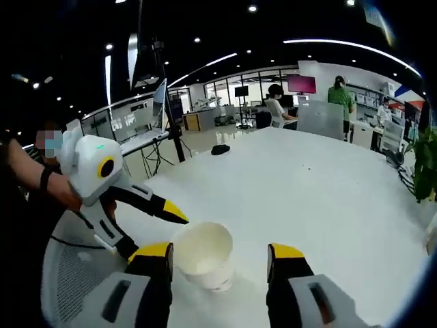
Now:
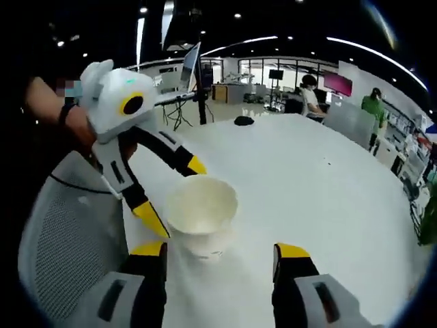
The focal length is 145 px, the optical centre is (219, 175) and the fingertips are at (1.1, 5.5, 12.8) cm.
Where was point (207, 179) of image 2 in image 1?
[201, 225]
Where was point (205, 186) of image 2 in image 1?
[202, 232]
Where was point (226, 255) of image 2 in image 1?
[233, 281]
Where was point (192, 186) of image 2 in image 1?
[191, 235]
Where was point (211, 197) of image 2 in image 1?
[208, 240]
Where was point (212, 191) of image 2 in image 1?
[208, 234]
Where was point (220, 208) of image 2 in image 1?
[218, 246]
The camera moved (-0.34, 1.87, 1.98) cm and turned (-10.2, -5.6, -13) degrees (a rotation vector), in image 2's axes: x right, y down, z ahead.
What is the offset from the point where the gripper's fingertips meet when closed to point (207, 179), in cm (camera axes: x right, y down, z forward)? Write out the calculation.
Match in image 1: (201, 225)
Lens distortion: too large to triangulate
Estimated depth ≈ 15.7 cm
Right of the camera = (x - centre x) × depth / focal length = (207 - 219) × 15.7 / 145 = -1.3 cm
Down from the camera = (y - centre y) × depth / focal length = (179 - 175) × 15.7 / 145 = 0.4 cm
Offset = (right, down, depth) - fingertips = (-1.3, 0.4, 15.7) - (1.1, 5.5, 12.8) = (-2.4, -5.1, 2.9) cm
Would the fingertips close on that exact spot? no
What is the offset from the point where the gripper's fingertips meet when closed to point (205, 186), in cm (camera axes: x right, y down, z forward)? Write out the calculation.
Match in image 1: (202, 232)
Lens distortion: too large to triangulate
Estimated depth ≈ 15.8 cm
Right of the camera = (x - centre x) × depth / focal length = (205 - 219) × 15.8 / 145 = -1.5 cm
Down from the camera = (y - centre y) × depth / focal length = (186 - 175) × 15.8 / 145 = 1.2 cm
Offset = (right, down, depth) - fingertips = (-1.5, 1.2, 15.8) - (1.1, 5.5, 12.8) = (-2.6, -4.3, 3.0) cm
Would the fingertips close on that exact spot? no
